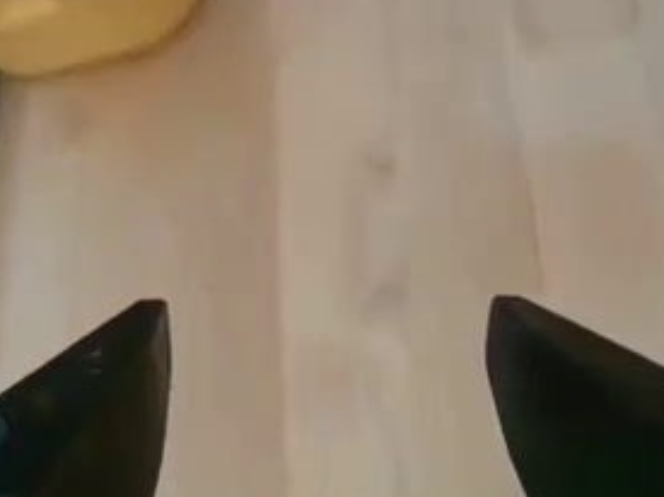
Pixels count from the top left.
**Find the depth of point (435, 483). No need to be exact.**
25 cm.

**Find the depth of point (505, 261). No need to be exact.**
26 cm.

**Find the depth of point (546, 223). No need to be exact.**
26 cm.

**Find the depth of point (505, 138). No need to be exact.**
28 cm.

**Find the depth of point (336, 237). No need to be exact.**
29 cm.

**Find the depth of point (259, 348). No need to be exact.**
28 cm.

